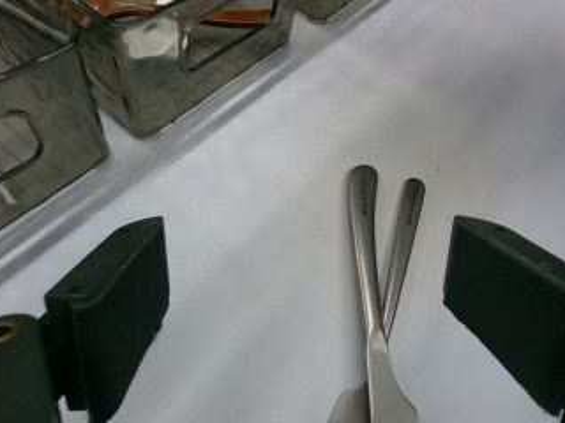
Query: How far would I have to move to get from the spot at (276, 224) to the spot at (119, 348) in a straight line? Give it in millimeters. No need to be exact. Spell it out.
Result: one hundred forty-eight millimetres
Query: Please verify whether the lens is less than 200 millimetres from the spot at (406, 87).
Result: no
Query: What depth does the camera see the spot at (163, 348) at? Give it in millimeters. No need to be exact. Spell it out.
Result: one hundred seventy-three millimetres
